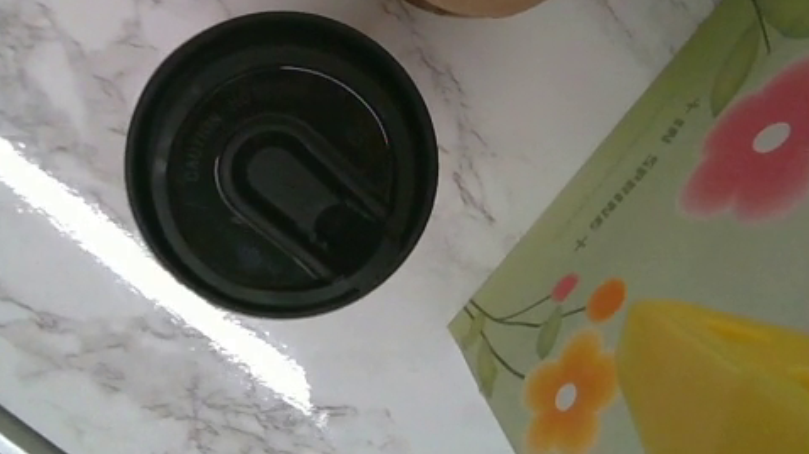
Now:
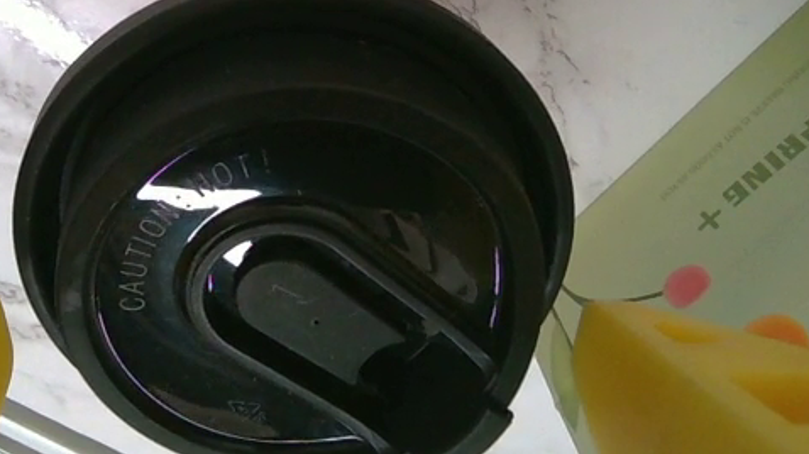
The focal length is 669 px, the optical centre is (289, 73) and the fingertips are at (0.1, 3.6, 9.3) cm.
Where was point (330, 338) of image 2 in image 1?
[298, 198]
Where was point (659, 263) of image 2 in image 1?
[550, 278]
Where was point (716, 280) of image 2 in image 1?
[582, 277]
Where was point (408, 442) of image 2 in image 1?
[341, 268]
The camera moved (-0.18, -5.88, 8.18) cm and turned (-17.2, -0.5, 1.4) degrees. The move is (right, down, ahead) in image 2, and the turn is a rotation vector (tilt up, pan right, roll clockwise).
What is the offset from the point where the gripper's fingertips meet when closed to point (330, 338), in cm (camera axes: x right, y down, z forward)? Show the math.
In image 1: (298, 198)
Lens distortion: small
Corrected for the turn = (298, 198) rotated by (17.2, 0.5, -1.4) degrees = (304, -5)
Parallax in y = -5 − 338 = -343 px
Pixels from centre = -5 − 73 = -78 px
Depth = (focal length × move down − pixels from centre × move ahead) ÷ parallax = (669 × (-5.88) − (-78) × 8.18) ÷ (-343) = (-3933.72 − (-638.04)) ÷ (-343) = -3295.68 ÷ (-343) = 9.6 cm
Right of the camera = (x − centre x) × depth ÷ focal length = (330 − 289) × 9.6 ÷ 669 = 0.6 cm
Down from the camera = (y − centre y) × depth ÷ focal length = (338 − 73) × 9.6 ÷ 669 = 3.8 cm
From the fingertips = (right, down, depth) − fingertips = (0.6, 3.8, 9.6) − (0.1, 3.6, 9.3) = (0.5, 0.2, 0.3) cm
Would closing now pinch that exact spot? yes
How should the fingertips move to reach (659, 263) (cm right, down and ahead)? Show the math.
In image 1: (550, 278)
Lens distortion: small
Corrected for the turn = (550, 278) rotated by (17.2, 0.5, -1.4) degrees = (548, 65)
Parallax in y = 65 − 263 = -198 px
Pixels from centre = 65 − 73 = -8 px
Depth = (focal length × move down − pixels from centre × move ahead) ÷ parallax = (669 × (-5.88) − (-8) × 8.18) ÷ (-198) = (-3933.72 − (-65.44)) ÷ (-198) = -3868.28 ÷ (-198) = 19.5 cm
Right of the camera = (x − centre x) × depth ÷ focal length = (659 − 289) × 19.5 ÷ 669 = 10.8 cm
Down from the camera = (y − centre y) × depth ÷ focal length = (263 − 73) × 19.5 ÷ 669 = 5.5 cm
From the fingertips = (right, down, depth) − fingertips = (10.8, 5.5, 19.5) − (0.1, 3.6, 9.3) = (10.7, 1.9, 10.2) cm
Would closing now pinch that exact spot? no
